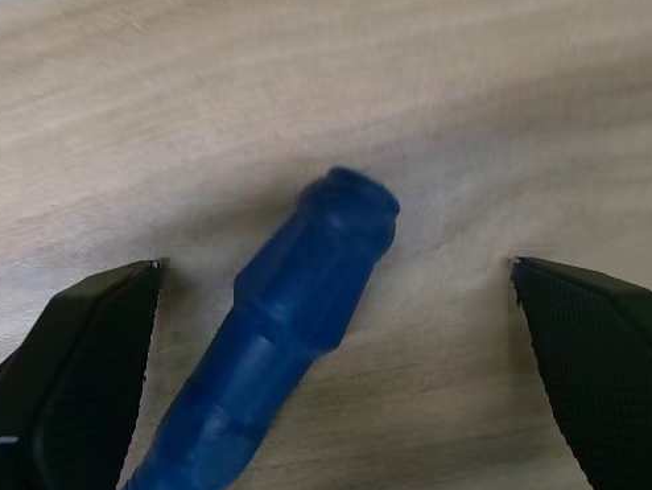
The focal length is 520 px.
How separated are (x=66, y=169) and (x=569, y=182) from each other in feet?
0.33

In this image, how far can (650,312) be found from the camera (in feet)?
0.24

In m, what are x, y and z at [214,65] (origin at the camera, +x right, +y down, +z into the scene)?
(-0.022, -0.035, 0.099)

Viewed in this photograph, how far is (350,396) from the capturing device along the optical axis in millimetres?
106

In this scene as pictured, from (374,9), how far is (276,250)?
0.170 feet

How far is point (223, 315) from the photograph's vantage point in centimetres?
10.4

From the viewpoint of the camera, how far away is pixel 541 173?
0.345 feet

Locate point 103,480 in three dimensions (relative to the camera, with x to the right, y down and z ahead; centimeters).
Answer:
(-3.1, 3.3, 7.1)

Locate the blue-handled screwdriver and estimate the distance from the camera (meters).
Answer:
[272,371], 0.089 meters

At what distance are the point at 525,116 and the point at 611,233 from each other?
29 mm

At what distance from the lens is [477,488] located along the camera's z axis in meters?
0.11

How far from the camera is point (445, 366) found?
10.6cm

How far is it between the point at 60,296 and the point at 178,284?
0.097ft

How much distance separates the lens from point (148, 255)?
4.01 inches

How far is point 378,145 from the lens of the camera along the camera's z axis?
0.338 ft
